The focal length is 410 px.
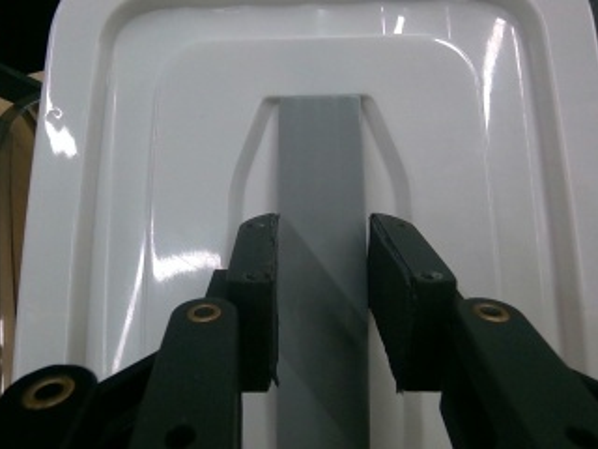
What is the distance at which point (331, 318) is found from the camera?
9.6 cm

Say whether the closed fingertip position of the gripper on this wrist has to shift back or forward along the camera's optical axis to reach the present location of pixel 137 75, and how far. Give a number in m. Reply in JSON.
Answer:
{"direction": "forward", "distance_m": 0.025}

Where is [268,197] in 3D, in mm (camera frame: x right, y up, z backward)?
(-9, 8, -114)

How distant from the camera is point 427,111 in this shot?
12.8 centimetres

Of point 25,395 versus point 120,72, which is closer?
point 25,395

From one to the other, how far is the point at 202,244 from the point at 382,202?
0.165 ft

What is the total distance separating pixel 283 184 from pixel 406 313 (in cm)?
5.1

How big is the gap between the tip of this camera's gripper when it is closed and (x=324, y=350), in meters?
0.030

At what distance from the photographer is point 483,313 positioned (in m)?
0.069

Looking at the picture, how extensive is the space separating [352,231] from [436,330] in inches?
1.42

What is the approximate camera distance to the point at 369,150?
0.122 meters

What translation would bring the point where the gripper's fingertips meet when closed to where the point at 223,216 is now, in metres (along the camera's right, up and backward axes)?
(-0.028, 0.009, 0.000)

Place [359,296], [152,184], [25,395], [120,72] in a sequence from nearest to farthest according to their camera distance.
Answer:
1. [25,395]
2. [359,296]
3. [152,184]
4. [120,72]

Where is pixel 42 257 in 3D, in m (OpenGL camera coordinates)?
(-0.064, -0.008, -0.099)

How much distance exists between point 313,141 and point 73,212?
0.223 ft

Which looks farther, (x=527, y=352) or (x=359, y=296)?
(x=359, y=296)

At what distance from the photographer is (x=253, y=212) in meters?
0.114

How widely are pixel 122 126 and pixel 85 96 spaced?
0.015 metres

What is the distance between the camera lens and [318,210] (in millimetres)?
106

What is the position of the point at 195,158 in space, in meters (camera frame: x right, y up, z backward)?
(-0.031, 0.020, -0.122)

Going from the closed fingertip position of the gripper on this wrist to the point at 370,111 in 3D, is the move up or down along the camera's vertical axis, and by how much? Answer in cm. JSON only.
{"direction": "up", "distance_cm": 4.2}

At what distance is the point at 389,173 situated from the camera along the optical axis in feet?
0.385

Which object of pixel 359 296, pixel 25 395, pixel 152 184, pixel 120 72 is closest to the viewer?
pixel 25 395

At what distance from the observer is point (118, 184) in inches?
4.63

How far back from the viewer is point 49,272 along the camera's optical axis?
3.83 inches

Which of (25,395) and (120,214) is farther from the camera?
(120,214)
